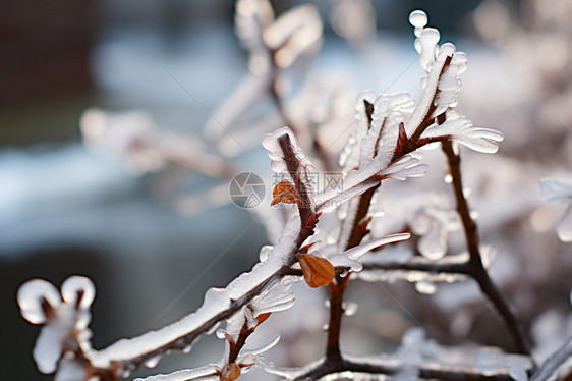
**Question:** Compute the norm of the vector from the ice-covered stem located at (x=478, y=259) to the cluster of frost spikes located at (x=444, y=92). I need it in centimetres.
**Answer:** 5.5 centimeters.

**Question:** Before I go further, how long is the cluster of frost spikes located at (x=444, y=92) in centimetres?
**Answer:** 2.8 centimeters.

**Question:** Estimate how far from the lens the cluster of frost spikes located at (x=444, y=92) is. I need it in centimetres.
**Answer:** 13.0 centimeters.

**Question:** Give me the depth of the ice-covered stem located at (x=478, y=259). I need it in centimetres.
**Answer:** 16.9 centimeters.

